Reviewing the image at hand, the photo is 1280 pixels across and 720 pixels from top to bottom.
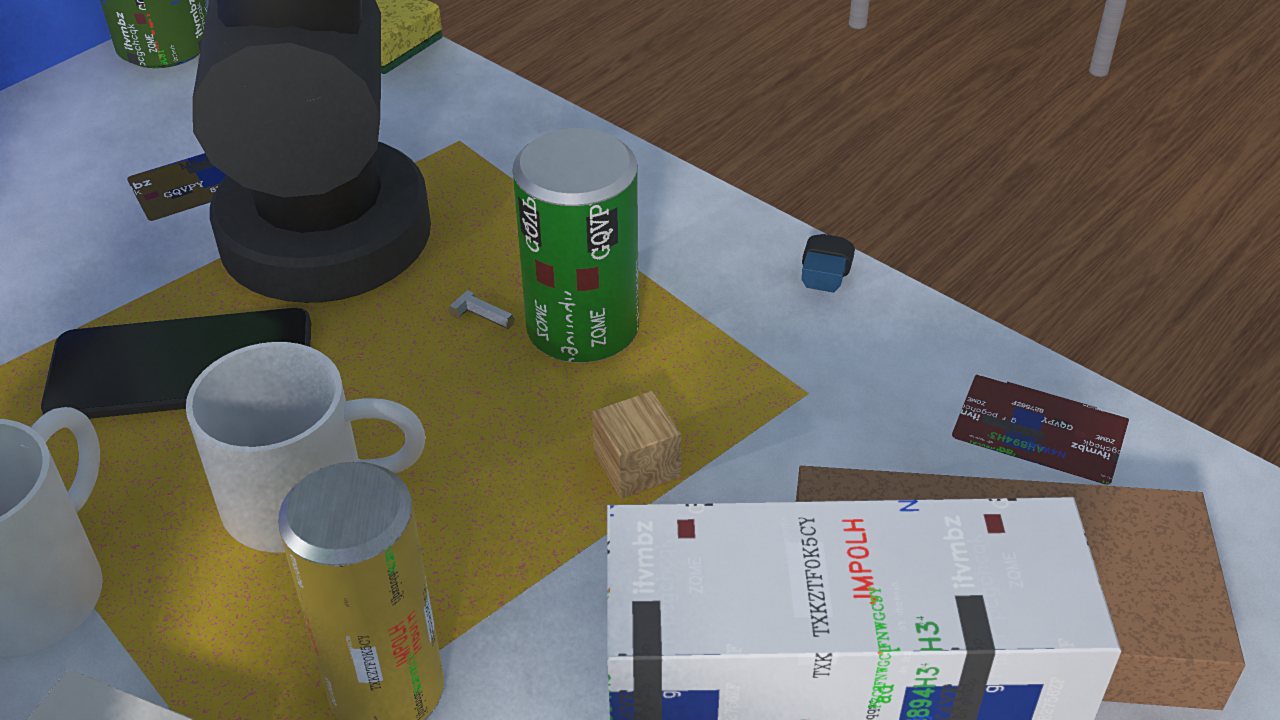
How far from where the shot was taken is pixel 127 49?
3.373 feet

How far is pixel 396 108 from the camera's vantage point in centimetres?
100.2

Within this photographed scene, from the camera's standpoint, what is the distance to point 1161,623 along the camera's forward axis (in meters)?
0.639

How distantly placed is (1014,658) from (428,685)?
0.943 feet

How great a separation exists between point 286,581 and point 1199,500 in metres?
0.449

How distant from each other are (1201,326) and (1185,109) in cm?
48.3

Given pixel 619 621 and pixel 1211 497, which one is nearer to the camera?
pixel 619 621

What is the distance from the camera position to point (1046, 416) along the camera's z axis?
0.782m

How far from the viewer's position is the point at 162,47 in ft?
3.361

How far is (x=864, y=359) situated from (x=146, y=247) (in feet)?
1.480

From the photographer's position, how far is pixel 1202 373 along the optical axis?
1.706 meters

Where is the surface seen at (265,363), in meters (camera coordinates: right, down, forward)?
(-0.191, 0.002, 0.725)

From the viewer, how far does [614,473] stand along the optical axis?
73.8cm

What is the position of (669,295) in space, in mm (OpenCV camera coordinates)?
(18, -39, 857)

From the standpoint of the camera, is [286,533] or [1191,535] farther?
[1191,535]

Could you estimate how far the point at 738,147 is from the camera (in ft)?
6.700

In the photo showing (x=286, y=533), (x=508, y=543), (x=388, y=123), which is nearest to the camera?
(x=286, y=533)
